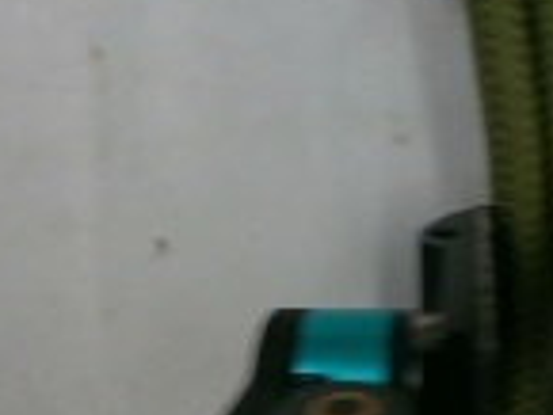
Say whether pixel <394, 333> sits closer to the lens than pixel <5, 222> does.
Options: Yes | No
Answer: Yes
Between pixel <108, 314> and pixel <394, 333>, how far is it?
Options: 0.092m | 0.054m | 0.032m
Answer: 0.054m
Please tell me the depth of pixel <17, 340> as seen from the camera.
Options: 0.121m | 0.058m | 0.084m | 0.040m
Answer: 0.121m
How far are pixel <104, 78> and pixel <17, 340> from each other?
Options: 0.020m | 0.037m
Answer: 0.037m
